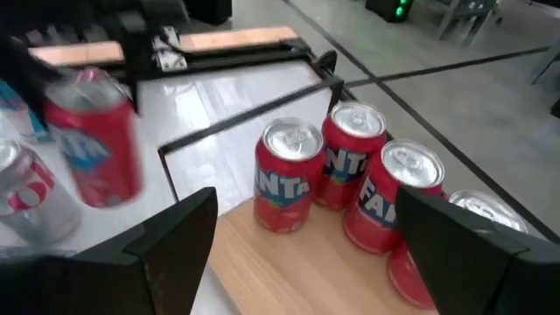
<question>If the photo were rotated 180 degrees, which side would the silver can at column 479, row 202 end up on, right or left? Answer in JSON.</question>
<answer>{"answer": "left"}</answer>
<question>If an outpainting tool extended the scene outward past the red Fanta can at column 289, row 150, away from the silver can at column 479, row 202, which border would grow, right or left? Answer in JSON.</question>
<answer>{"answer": "left"}</answer>
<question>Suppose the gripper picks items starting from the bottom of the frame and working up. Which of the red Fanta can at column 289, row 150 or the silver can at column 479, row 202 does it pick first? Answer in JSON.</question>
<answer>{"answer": "the silver can"}</answer>
